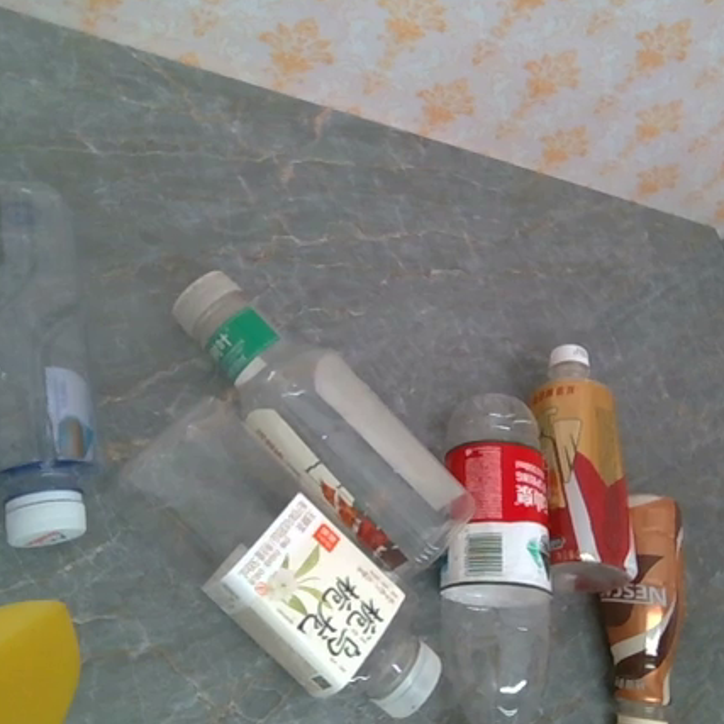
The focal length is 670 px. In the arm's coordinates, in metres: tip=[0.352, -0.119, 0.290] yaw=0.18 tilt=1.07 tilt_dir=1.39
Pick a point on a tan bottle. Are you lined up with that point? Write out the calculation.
Tan bottle: at (640, 612)
Where the gripper would land if it went straight down: (83, 718)
Gap right in the image ≈ 0.324 m
Gap up in the image ≈ 0.070 m
Image right, in the arm's axes = (cos(yaw), sin(yaw)) = (cos(0.18), sin(0.18)) = (0.984, 0.179)
Image up, in the arm's axes = (-sin(yaw), cos(yaw)) = (-0.179, 0.984)
Move = gap right × image right + gap up × image up = 0.324 × (0.984, 0.179) + 0.070 × (-0.179, 0.984) = (0.306, 0.127) m
Goal = tip + move = (0.352, -0.119) + (0.306, 0.127) = (0.658, 0.008) m
Length of the move = √(0.306² + 0.127²) = 0.331 m
Lined up (within 0.02 m)? 0.331 ≥ 0.02, so no
